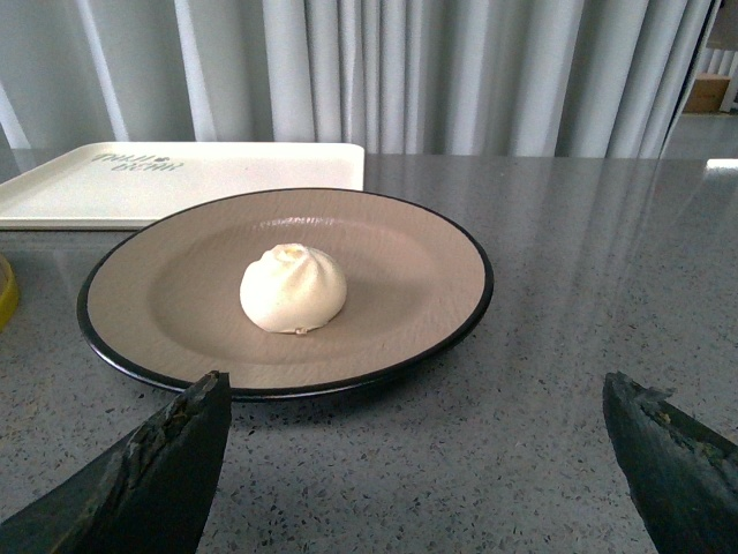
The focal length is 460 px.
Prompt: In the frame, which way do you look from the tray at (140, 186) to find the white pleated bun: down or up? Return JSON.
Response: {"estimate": "down"}

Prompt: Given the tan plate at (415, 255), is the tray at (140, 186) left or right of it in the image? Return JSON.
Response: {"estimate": "left"}

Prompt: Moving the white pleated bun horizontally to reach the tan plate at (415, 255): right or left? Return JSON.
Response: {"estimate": "right"}

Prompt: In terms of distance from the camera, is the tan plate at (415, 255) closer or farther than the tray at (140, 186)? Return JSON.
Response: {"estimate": "closer"}

